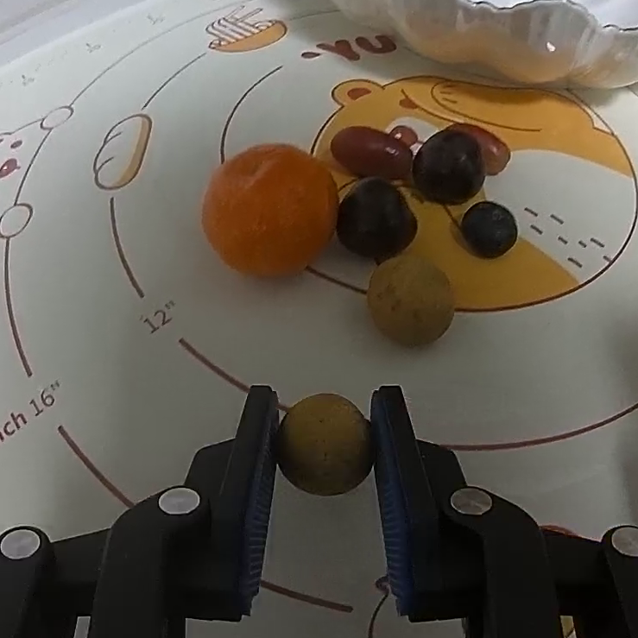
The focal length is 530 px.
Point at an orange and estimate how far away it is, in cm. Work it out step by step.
Location: (269, 208)
Edges: (203, 201), (336, 218)
Span in the image = sqrt((336 - 203)**2 + (218 - 201)**2) = 134 px
Physical span ~ 4.3 cm
Distance from the camera = focal length * physical span / span in the image = 530 * 4.3 / 134 = 17.0 cm
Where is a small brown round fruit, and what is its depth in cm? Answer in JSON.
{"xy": [322, 438], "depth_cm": 10.5}
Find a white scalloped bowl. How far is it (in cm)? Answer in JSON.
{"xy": [552, 5], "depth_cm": 17.9}
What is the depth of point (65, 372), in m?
0.160
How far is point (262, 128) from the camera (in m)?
0.240
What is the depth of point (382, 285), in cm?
15.7
